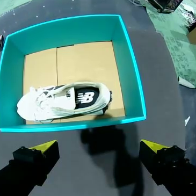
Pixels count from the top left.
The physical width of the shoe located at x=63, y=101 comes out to 8.0 cm.
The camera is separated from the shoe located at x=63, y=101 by 26.9 cm.
